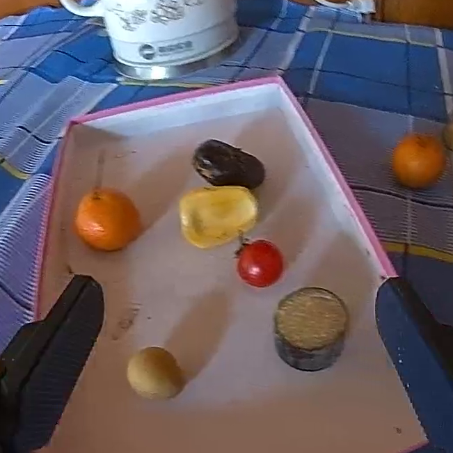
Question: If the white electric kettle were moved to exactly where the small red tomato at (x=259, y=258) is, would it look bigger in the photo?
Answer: Yes

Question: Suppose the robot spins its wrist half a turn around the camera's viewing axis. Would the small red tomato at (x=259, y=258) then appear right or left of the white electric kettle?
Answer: Left

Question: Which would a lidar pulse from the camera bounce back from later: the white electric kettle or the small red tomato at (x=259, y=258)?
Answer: The white electric kettle

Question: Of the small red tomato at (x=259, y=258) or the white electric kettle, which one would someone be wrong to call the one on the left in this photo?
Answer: The small red tomato

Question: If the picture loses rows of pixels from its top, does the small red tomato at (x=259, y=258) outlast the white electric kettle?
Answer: Yes

